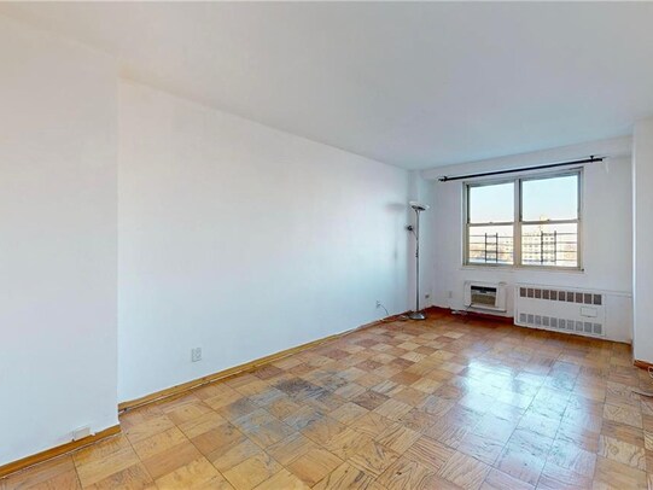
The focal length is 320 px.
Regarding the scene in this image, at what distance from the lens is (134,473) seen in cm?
180

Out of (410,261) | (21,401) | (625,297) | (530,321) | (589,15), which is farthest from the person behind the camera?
(410,261)

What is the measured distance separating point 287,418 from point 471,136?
3.32 m

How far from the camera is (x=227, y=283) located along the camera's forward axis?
3055 millimetres

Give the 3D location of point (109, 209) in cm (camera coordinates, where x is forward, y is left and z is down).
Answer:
(217, 139, -23)

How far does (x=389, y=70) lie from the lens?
217 centimetres

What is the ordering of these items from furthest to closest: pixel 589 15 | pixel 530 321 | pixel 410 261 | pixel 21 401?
pixel 410 261 → pixel 530 321 → pixel 21 401 → pixel 589 15

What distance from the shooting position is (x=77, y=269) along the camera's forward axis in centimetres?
205

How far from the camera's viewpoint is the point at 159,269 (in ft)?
8.67

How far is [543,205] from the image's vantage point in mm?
4492

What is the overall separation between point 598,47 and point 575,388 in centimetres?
257

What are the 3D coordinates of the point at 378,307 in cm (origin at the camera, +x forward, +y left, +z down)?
(476, -79, 93)

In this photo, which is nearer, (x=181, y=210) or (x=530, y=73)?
(x=530, y=73)

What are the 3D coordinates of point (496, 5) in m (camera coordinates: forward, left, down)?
(1.53, -0.84, -1.17)

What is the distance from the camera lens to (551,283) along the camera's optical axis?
4332 mm

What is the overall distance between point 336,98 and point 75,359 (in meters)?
2.55

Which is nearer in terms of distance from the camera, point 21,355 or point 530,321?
point 21,355

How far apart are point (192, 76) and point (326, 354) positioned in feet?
9.34

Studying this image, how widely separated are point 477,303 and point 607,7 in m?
4.23

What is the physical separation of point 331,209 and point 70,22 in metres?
2.77

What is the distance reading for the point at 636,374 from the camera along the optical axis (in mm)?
2786

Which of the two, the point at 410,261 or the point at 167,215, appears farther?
the point at 410,261

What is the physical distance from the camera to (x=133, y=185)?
2.50m
